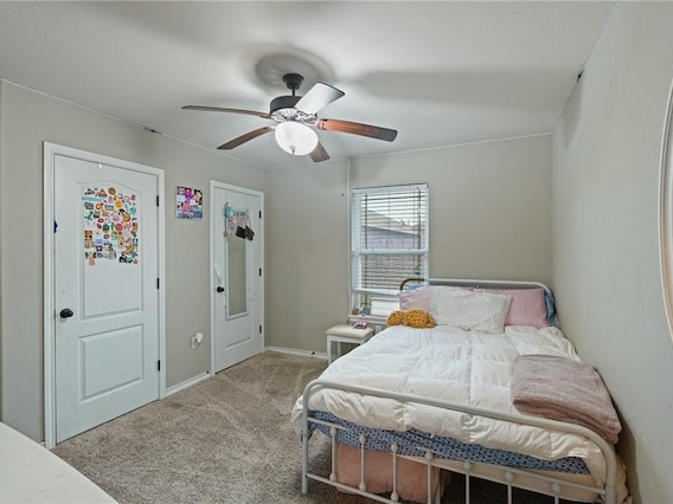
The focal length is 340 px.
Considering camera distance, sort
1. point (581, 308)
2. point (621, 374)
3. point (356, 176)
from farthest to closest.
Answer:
point (356, 176) → point (581, 308) → point (621, 374)

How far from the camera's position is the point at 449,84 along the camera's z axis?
7.24 feet

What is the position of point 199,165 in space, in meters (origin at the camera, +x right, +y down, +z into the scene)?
(-1.40, -0.89, 3.53)

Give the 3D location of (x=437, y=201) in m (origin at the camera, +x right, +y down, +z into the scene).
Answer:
(1.08, -0.53, 3.57)

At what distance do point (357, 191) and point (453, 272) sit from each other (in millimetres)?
1410

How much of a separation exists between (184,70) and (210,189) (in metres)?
1.67

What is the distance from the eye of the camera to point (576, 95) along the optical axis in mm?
2179

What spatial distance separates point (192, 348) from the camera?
3451mm

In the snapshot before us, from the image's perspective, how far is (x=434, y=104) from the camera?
252cm

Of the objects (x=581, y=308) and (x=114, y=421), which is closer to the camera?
(x=581, y=308)

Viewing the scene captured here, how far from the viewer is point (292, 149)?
2187 mm

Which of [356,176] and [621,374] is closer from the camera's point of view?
[621,374]

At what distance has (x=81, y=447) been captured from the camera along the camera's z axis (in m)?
2.37

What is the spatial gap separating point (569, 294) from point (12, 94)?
13.1 ft

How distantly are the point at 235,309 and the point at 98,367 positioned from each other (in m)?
1.49

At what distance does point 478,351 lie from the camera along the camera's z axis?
2.25m

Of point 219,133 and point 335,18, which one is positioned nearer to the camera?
point 335,18

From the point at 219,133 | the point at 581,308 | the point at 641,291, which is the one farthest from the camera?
the point at 219,133

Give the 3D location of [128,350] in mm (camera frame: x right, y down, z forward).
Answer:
(-1728, 825, 2889)

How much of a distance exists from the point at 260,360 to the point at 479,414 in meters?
3.13

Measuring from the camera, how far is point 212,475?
2052 mm

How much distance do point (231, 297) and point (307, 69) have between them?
107 inches

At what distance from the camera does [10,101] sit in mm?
2223
